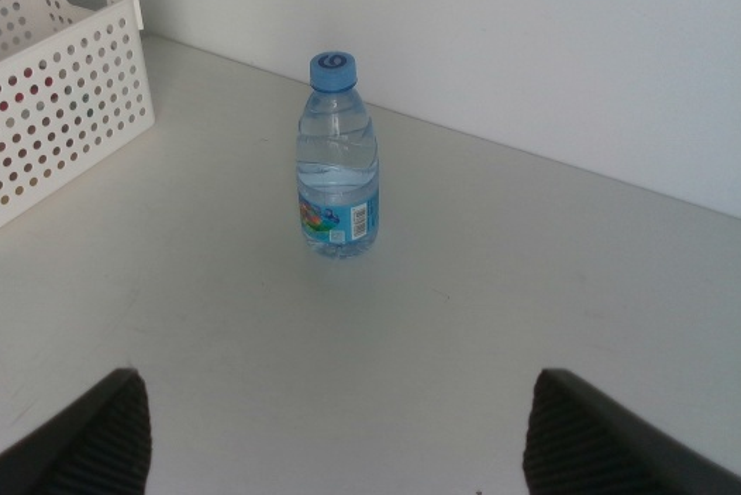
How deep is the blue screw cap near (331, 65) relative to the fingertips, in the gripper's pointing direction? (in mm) 344 millimetres
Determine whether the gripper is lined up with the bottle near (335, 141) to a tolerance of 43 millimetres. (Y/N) Y
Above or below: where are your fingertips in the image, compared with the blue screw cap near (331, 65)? below
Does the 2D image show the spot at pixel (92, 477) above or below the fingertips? below
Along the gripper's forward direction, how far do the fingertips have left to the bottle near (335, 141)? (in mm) 347 millimetres
